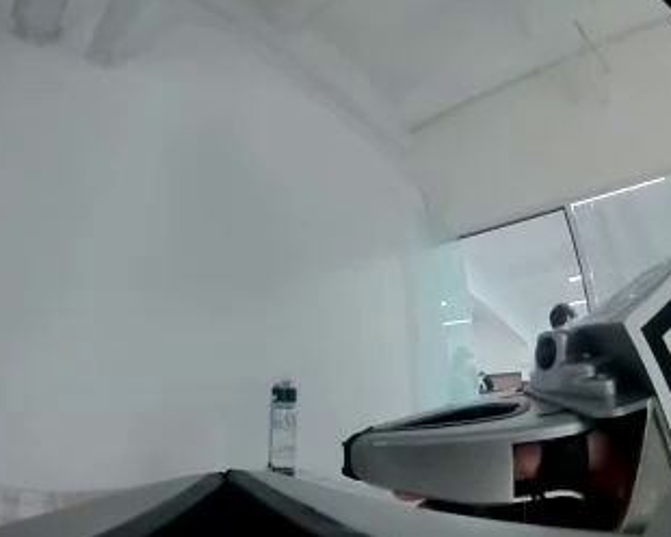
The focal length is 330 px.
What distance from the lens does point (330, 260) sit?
4.353 ft

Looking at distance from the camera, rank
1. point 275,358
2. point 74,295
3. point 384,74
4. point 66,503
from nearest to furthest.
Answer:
point 66,503, point 74,295, point 275,358, point 384,74

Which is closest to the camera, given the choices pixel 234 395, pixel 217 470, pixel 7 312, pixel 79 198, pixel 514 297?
pixel 7 312

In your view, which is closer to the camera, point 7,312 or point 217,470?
point 7,312

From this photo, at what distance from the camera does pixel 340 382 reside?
46.63 inches

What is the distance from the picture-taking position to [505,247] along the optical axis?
8.815ft

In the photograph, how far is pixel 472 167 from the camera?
8.523 ft

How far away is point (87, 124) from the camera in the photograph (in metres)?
0.642

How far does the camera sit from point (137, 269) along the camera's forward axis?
66.4 cm

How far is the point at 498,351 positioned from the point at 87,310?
3185 mm

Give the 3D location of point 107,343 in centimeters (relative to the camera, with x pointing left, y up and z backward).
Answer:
(47.4, -15.5, -55.9)

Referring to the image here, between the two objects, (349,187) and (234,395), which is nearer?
(234,395)

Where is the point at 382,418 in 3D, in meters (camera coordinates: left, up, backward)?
(-0.224, -0.637, -1.357)

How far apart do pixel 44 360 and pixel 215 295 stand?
46.4 cm

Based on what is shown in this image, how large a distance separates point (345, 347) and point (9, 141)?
1.240 m

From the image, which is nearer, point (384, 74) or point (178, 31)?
point (178, 31)

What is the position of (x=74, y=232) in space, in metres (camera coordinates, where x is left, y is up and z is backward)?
(0.554, 0.095, -0.559)

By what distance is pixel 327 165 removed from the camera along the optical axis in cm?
155.3

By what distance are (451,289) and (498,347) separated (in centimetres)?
90.8

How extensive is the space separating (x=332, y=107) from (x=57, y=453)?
2.001 m

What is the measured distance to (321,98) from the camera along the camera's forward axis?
177.9 centimetres

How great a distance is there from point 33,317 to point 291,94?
147.7 cm

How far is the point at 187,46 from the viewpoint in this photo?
103.4 centimetres
